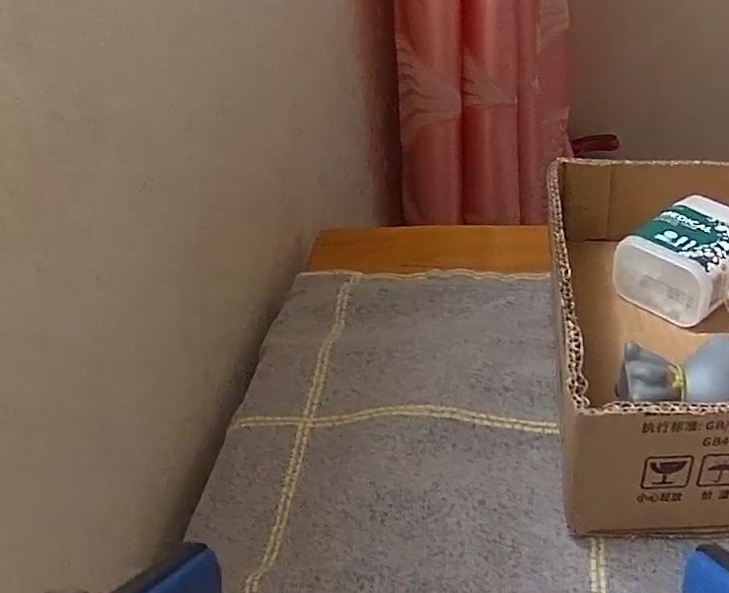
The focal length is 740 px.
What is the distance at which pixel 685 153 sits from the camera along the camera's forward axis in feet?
4.54

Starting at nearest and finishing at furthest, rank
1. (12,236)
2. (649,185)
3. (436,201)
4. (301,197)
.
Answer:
(12,236)
(649,185)
(301,197)
(436,201)

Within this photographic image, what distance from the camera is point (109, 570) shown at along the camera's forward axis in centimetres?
28.2

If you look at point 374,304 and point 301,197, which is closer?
point 374,304

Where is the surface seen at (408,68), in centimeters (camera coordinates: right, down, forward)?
(4.2, -24.0, 74.7)

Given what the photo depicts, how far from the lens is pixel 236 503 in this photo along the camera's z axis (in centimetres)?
33.9

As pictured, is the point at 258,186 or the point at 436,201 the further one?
the point at 436,201

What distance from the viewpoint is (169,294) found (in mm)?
350

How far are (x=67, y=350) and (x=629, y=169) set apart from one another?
356 mm

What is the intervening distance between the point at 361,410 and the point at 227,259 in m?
0.12

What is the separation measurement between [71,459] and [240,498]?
99 mm

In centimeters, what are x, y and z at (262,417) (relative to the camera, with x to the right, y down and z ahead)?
(-5.5, 6.4, 38.6)

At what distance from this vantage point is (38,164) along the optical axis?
9.71 inches

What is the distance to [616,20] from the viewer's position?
127.8 centimetres

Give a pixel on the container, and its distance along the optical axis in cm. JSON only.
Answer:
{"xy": [689, 268], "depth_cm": 37.2}

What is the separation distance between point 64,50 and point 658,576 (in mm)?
320

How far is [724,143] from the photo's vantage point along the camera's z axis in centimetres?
135.2

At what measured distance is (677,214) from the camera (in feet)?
1.36
